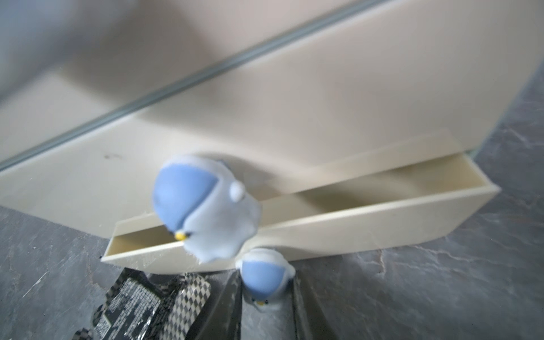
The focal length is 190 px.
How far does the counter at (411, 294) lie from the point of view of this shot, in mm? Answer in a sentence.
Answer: It's roughly 92 mm from the lens.
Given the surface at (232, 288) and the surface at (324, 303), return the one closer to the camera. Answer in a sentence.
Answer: The surface at (232, 288) is nearer the lens.
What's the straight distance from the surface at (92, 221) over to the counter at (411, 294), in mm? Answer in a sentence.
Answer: I'd say 160 mm.
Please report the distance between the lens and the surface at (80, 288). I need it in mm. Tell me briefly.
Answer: Approximately 169 mm.
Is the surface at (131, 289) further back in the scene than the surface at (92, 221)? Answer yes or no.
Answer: Yes
